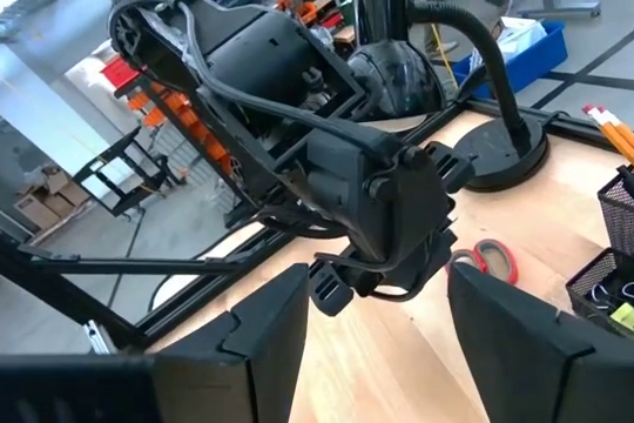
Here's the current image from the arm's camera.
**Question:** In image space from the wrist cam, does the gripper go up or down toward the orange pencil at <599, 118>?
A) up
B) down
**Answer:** A) up

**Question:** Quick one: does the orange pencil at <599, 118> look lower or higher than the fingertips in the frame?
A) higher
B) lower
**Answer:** A) higher

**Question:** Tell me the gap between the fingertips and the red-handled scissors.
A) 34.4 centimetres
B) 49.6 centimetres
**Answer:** A) 34.4 centimetres

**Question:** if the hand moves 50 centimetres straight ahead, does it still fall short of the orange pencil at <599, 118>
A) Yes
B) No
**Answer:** B) No

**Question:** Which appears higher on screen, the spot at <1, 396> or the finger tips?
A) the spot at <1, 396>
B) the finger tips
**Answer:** B) the finger tips

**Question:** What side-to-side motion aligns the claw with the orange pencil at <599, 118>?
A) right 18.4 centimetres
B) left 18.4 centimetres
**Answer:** A) right 18.4 centimetres

